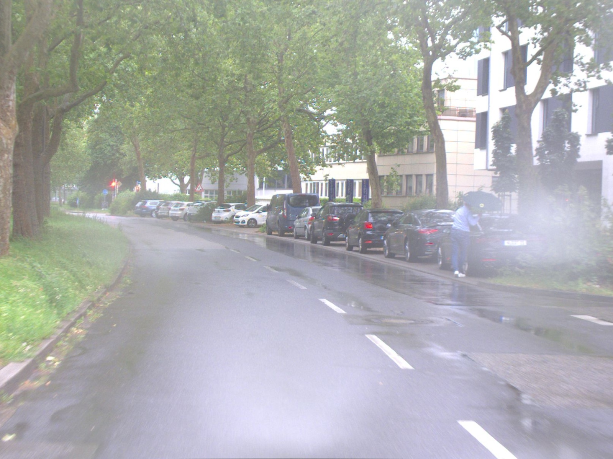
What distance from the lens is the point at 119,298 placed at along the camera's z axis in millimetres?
19992

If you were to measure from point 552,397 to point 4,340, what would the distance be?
15.8 ft

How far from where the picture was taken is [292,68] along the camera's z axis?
68296 millimetres

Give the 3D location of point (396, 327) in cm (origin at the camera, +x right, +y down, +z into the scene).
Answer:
(112, 121, 1643)

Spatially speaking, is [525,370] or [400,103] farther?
[400,103]

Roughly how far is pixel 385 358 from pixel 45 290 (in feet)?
20.0

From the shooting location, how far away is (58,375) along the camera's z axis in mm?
11644

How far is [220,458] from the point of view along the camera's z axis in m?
7.96

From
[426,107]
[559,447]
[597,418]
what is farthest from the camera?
[426,107]

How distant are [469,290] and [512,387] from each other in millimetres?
17219

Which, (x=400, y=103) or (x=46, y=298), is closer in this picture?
(x=46, y=298)

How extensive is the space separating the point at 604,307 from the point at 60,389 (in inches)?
452

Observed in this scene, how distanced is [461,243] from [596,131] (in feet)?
107

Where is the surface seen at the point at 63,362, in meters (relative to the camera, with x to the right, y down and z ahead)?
(-2.32, 1.26, 12.52)

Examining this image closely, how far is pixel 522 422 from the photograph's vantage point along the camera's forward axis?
948cm

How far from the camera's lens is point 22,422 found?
9.11 meters

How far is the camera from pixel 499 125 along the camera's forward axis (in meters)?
73.4

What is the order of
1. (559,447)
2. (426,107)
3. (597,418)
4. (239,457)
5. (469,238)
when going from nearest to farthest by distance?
1. (239,457)
2. (559,447)
3. (597,418)
4. (469,238)
5. (426,107)

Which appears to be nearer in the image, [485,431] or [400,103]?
[485,431]

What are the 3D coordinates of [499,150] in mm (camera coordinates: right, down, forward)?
(10774, -4369, 73419)

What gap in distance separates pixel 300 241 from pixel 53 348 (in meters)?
47.5

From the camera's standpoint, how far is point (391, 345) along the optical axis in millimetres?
14235

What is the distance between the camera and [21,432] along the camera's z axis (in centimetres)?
879
